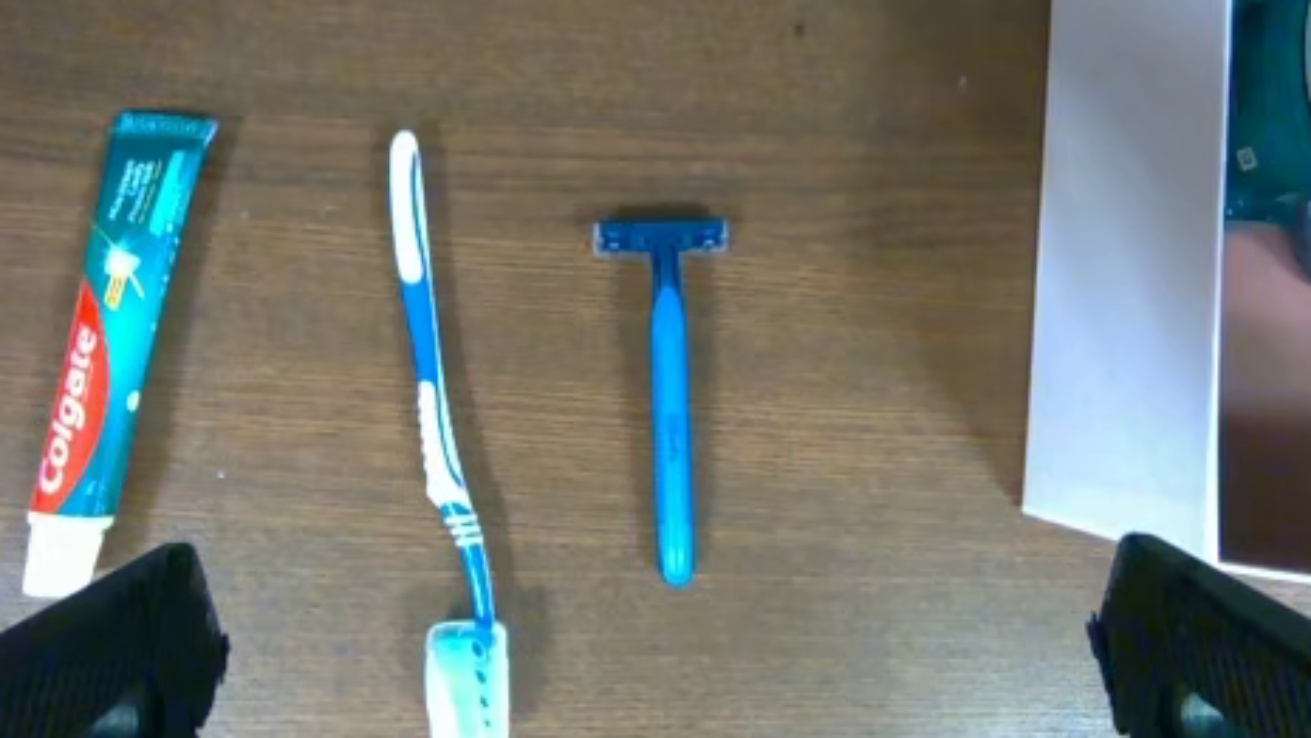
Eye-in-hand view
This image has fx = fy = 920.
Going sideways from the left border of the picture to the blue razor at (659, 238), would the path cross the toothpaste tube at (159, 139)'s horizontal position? Yes.
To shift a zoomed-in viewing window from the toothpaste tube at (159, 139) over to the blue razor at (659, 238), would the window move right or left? Right.
